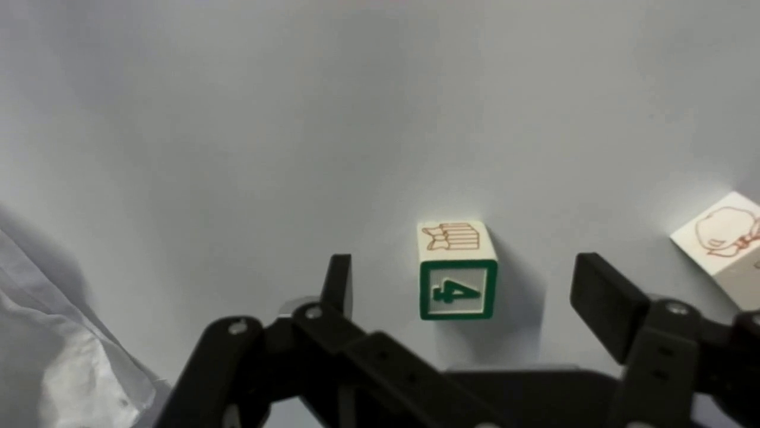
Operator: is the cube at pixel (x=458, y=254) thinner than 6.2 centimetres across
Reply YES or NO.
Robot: YES
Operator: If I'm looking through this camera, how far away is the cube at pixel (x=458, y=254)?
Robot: 16.4 centimetres
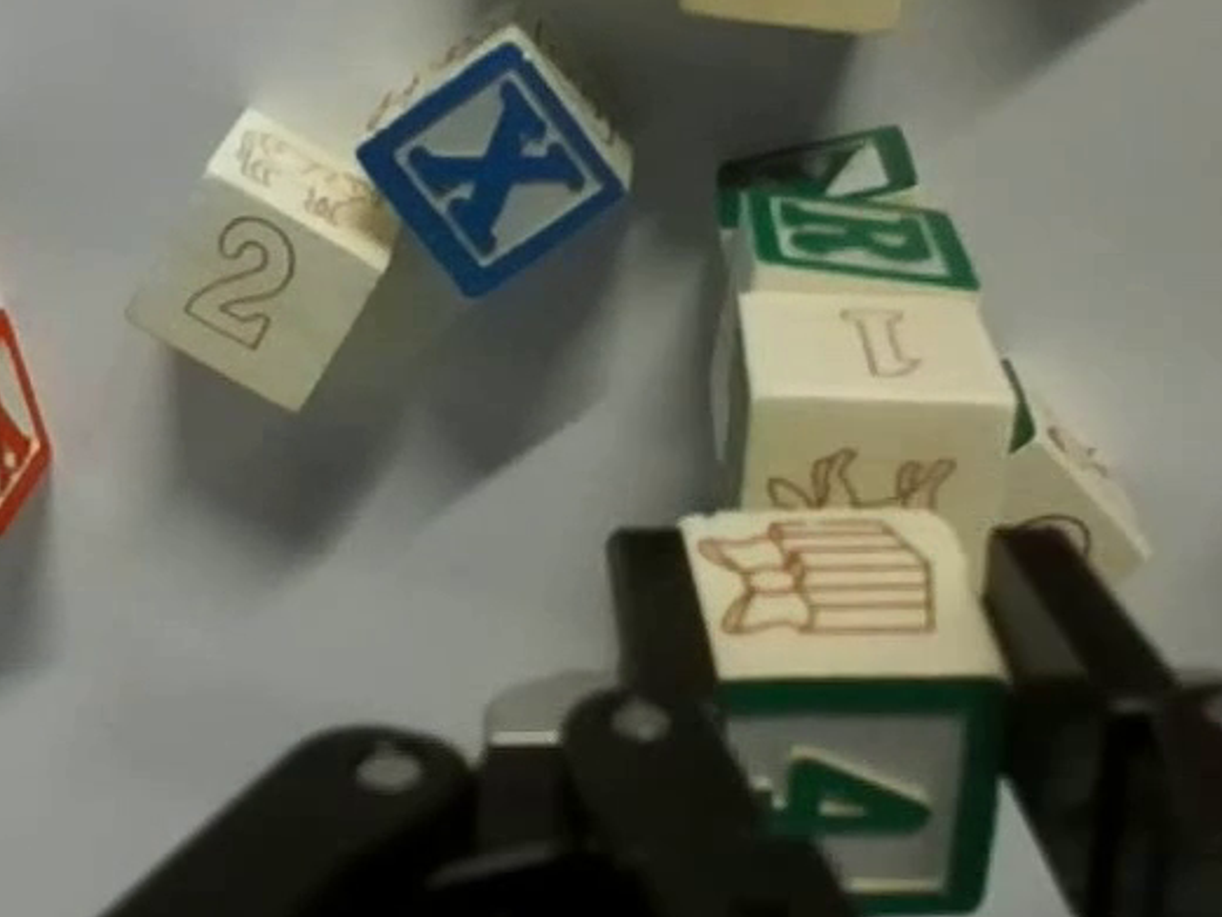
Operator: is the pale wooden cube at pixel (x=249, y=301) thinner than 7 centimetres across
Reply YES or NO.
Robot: YES
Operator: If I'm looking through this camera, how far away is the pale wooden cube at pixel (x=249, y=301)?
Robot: 25.7 centimetres
